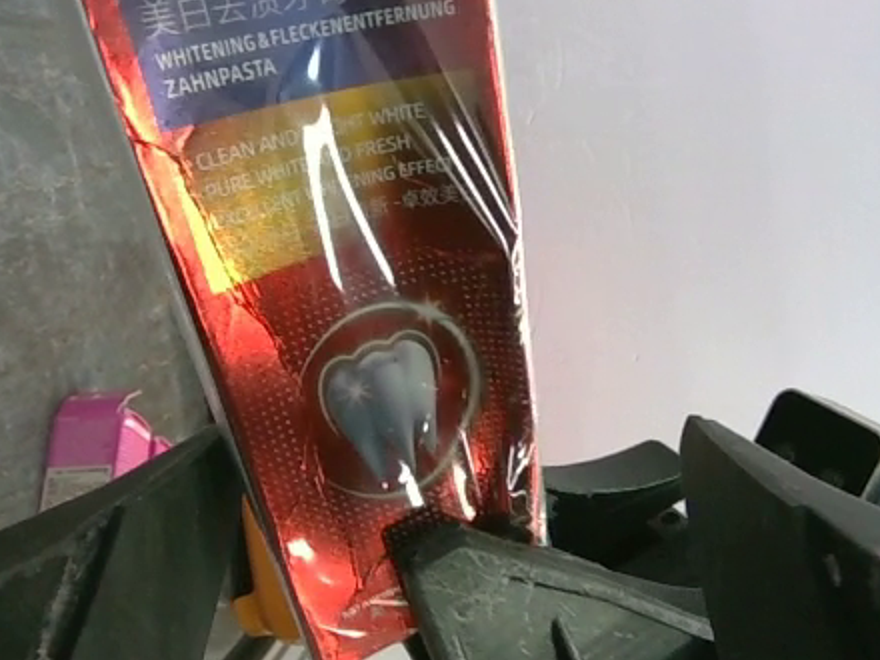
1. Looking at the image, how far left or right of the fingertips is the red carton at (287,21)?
Close to 2.3 centimetres to the left.
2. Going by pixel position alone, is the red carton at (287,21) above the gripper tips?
Yes.
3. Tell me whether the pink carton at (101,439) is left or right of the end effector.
The pink carton at (101,439)? left.
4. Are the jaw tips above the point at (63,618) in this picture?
Yes.
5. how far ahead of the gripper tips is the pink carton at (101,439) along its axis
Still 14.3 centimetres.
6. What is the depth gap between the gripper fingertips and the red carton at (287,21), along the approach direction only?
2.2 centimetres from the fingertips.
